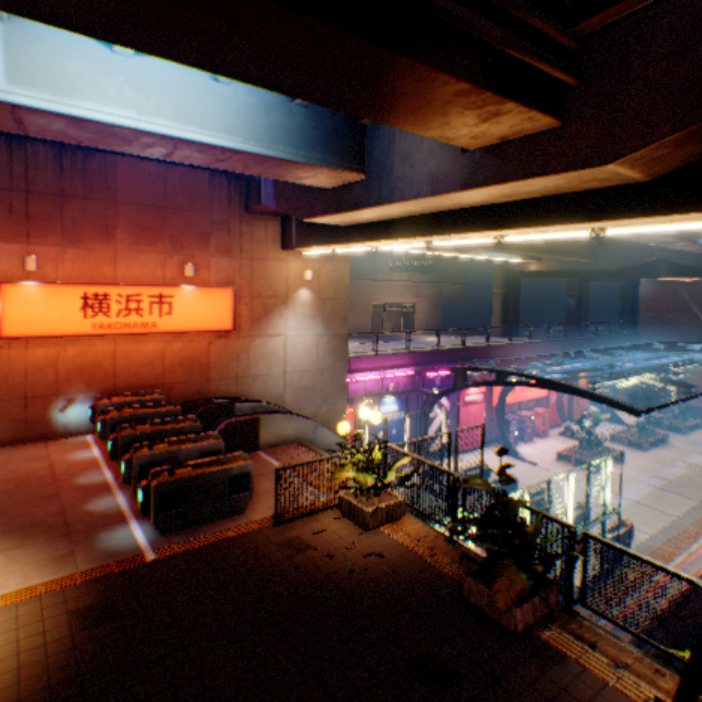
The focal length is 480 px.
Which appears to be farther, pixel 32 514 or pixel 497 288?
pixel 497 288

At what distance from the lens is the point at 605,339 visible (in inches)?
1656

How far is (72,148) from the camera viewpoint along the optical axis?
48.5 ft

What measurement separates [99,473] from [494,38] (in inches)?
510

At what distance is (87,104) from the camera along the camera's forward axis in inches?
328

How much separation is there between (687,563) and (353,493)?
17578mm

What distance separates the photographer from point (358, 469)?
1050 centimetres

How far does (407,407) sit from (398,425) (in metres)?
1.24

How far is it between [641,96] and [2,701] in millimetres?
11053

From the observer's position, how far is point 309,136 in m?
10.7

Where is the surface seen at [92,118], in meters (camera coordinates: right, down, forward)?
(-4.48, -4.07, 8.42)

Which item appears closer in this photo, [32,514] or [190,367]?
[32,514]

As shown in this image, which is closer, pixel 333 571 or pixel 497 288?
pixel 333 571

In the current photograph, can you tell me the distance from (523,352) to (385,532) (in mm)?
28446

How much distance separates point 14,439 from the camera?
599 inches

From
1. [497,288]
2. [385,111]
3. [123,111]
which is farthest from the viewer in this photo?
[497,288]

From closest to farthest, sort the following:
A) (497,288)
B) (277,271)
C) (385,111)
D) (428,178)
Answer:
(385,111) < (428,178) < (277,271) < (497,288)

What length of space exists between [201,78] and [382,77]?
16.5 feet

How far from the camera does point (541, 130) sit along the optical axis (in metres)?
7.62

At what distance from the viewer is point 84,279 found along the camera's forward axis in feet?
50.9

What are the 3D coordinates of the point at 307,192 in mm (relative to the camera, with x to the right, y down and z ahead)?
(-1255, -4759, 14034)

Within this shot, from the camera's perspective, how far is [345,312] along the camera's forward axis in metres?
21.0

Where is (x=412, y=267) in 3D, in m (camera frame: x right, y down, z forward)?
(7.37, -9.99, 55.26)
